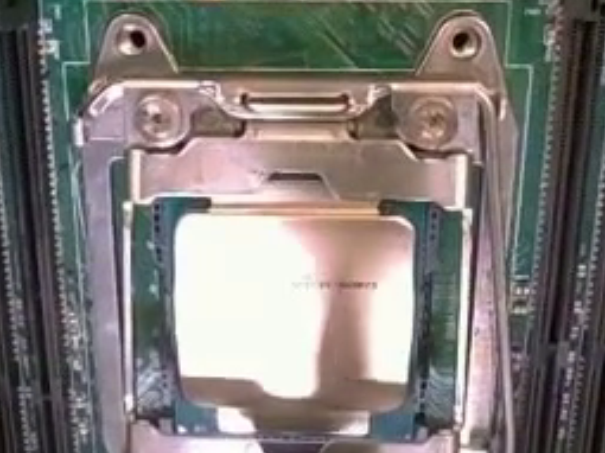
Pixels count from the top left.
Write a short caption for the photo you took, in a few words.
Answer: Silver CPU seated in a motherboard socket
how wide would u say the flat square silver cpu @ x=297, y=295 is
Report lengths in centimetres.
Answer: About 4.3 cm.
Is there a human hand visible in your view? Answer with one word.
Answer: No
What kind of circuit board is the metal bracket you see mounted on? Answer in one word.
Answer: Motherboard
